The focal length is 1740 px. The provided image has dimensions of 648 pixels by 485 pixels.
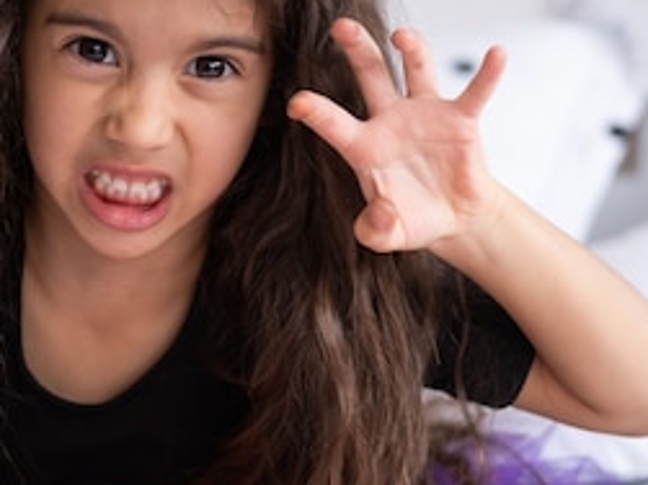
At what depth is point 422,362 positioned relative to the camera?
1170 mm

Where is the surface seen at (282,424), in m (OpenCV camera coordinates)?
(-0.03, 0.12, 1.16)

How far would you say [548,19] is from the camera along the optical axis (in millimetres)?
2067

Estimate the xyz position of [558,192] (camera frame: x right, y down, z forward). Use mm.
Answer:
(255, -55, 1918)

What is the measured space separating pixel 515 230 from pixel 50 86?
298 mm

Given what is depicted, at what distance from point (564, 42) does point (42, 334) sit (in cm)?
94

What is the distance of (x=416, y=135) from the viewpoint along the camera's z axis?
102 centimetres

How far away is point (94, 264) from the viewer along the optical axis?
47.8 inches

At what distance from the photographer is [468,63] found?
1945mm

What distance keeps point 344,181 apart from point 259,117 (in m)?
0.07

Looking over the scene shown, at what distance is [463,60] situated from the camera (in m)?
1.95

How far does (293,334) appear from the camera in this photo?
115 cm

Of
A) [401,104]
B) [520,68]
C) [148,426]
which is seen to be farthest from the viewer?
[520,68]

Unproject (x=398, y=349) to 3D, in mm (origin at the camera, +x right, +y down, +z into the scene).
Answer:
(49, 70, 1149)

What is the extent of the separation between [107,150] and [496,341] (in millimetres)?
306

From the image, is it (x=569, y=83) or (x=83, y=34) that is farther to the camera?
(x=569, y=83)

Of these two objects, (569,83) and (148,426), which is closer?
(148,426)

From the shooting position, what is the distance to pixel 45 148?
108 cm

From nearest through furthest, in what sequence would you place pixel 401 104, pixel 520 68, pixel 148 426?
pixel 401 104 < pixel 148 426 < pixel 520 68

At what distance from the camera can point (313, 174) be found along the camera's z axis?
116 cm

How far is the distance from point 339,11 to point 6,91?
232 millimetres

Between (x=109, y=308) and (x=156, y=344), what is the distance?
42 millimetres

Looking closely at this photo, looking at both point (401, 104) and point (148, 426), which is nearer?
point (401, 104)
